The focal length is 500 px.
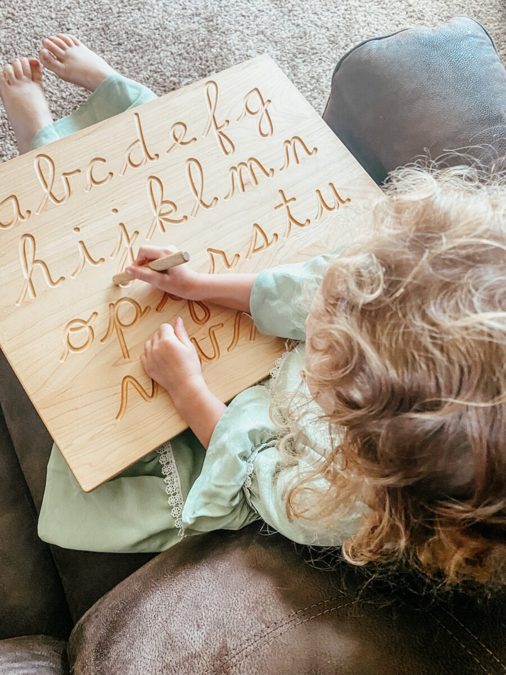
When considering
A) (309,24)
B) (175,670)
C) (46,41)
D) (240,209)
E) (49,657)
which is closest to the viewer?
(175,670)

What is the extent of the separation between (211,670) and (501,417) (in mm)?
342

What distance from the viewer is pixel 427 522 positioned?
0.45 m

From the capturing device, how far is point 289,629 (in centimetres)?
47

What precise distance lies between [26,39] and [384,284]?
110 centimetres

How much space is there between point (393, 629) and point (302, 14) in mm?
1289

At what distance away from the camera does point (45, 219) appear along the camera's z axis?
2.15 ft

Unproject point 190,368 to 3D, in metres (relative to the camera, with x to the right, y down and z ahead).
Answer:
(-0.08, 0.04, 0.61)

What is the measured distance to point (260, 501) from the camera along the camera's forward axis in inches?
23.8

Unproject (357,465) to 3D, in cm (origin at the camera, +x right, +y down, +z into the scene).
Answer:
(9, 11, 45)

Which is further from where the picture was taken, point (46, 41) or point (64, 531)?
point (46, 41)

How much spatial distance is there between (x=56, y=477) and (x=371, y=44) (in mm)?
733

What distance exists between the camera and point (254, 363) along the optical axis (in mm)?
655

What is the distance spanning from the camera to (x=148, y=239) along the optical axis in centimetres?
67

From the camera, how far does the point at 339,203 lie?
28.4 inches

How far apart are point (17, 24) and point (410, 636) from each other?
133 cm

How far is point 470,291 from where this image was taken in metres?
0.38

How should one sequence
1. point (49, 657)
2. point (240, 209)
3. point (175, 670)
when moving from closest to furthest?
1. point (175, 670)
2. point (49, 657)
3. point (240, 209)

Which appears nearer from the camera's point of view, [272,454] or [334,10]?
[272,454]

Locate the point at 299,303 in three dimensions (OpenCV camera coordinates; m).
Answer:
(0.06, -0.04, 0.62)

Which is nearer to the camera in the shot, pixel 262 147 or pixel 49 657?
pixel 49 657

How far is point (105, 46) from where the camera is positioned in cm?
112

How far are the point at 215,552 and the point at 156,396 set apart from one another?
0.19 m
